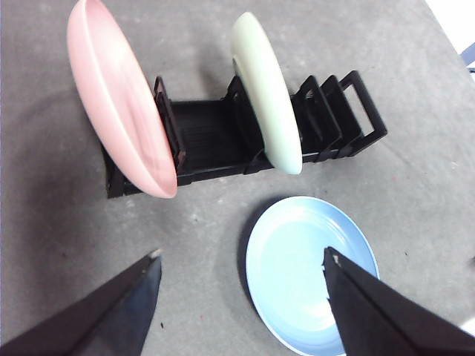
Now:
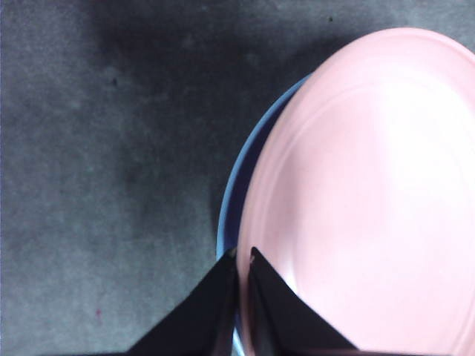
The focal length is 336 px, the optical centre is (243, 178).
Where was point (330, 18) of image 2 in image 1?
[271, 185]
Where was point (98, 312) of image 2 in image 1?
[201, 316]
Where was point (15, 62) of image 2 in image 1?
[159, 216]
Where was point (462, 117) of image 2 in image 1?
[329, 219]
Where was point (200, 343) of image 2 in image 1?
on the gripper
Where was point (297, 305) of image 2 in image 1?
on the gripper
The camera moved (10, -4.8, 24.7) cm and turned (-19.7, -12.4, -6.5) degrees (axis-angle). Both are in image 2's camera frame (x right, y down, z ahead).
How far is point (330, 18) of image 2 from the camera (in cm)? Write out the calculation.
Match in image 1: (271, 185)
Lens distortion: small
Corrected for the turn = (271, 185) rotated by (19.7, 12.4, 6.5) degrees = (357, 71)
Shift in y = 71 - 18 = 53 px
Pixels from centre = 71 - 178 = -107 px
Depth = (focal length * move down - pixels from centre * move ahead) / shift = (336 * (-4.8) - (-107) * 24.7) / 53 = (-1612.8 - (-2642.9)) / 53 = 1030.1 / 53 = 19.4 cm
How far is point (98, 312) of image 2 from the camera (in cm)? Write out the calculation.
Match in image 1: (201, 316)
Lens distortion: small
Corrected for the turn = (201, 316) rotated by (19.7, 12.4, 6.5) degrees = (267, 192)
Shift in x = 267 - 98 = 169 px
Pixels from centre = 267 - 243 = 24 px
Depth = (focal length * move right - pixels from centre * move ahead) / shift = (336 * 10 - 24 * 24.7) / 169 = (3360 - 592.8) / 169 = 2767.2 / 169 = 16.4 cm
